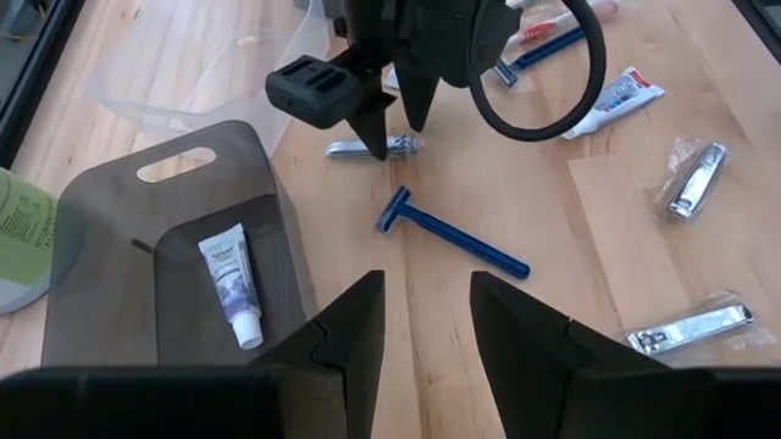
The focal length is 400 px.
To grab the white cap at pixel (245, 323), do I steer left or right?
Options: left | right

left

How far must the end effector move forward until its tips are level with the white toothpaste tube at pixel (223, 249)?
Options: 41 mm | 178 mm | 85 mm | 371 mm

178 mm

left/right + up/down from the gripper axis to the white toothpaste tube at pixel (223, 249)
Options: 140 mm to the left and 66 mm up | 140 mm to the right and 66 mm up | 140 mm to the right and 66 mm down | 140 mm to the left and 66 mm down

140 mm to the left and 66 mm down

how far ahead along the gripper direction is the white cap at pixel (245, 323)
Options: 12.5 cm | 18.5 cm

12.5 cm

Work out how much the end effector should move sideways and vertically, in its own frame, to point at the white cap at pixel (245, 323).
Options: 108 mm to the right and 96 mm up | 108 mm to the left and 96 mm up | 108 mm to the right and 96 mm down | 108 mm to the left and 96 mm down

108 mm to the left and 96 mm down

